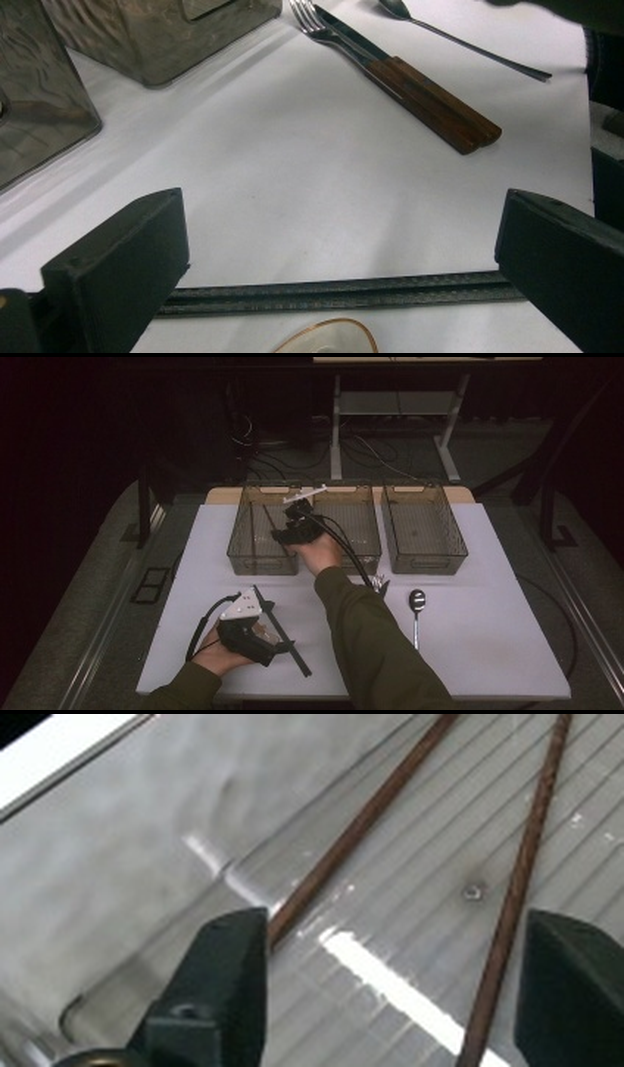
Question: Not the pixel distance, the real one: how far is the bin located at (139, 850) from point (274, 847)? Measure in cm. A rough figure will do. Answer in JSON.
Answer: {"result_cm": 5}

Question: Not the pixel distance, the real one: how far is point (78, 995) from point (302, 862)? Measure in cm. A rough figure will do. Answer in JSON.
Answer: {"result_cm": 9}

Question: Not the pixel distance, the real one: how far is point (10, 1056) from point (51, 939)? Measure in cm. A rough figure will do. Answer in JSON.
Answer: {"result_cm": 8}

